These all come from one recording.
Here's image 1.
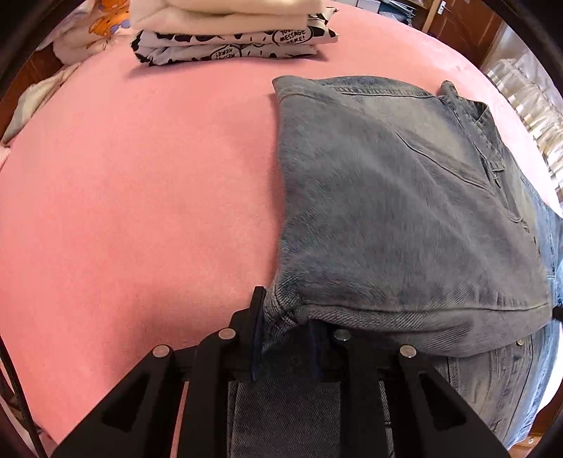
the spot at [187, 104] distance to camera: 175 millimeters
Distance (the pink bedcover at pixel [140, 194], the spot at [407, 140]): 229 millimeters
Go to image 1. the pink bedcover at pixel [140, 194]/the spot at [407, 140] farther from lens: the spot at [407, 140]
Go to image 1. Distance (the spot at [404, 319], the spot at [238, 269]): 90 millimeters
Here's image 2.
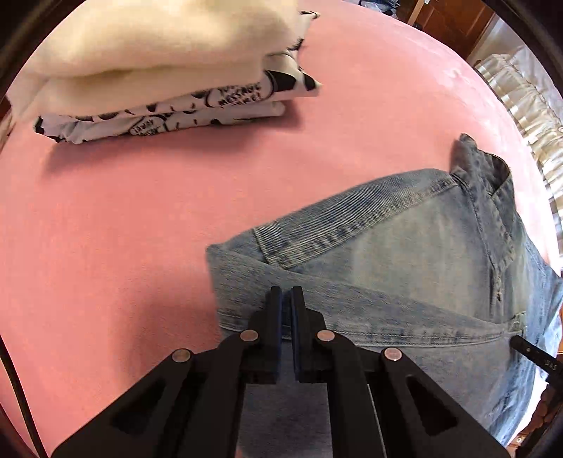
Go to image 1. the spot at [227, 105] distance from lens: 174 millimeters
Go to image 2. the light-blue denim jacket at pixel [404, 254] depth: 134 millimeters
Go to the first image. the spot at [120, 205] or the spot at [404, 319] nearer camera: the spot at [404, 319]
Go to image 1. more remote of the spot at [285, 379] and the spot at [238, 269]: the spot at [238, 269]
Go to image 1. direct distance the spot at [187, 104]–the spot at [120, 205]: 121 millimeters
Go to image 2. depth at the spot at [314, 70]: 198 millimeters
